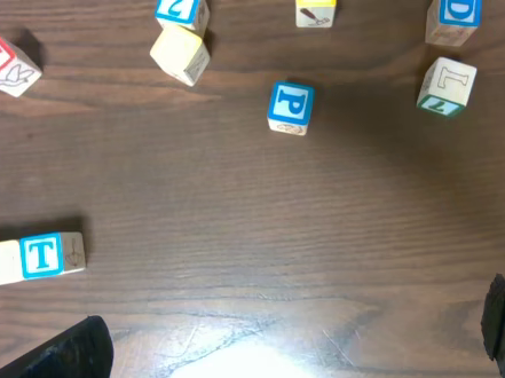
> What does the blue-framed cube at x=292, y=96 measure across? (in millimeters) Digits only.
29
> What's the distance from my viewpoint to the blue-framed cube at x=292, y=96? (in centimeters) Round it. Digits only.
27
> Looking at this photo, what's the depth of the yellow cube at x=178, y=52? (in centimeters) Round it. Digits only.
28
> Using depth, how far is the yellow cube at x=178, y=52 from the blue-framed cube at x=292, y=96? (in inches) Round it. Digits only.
4
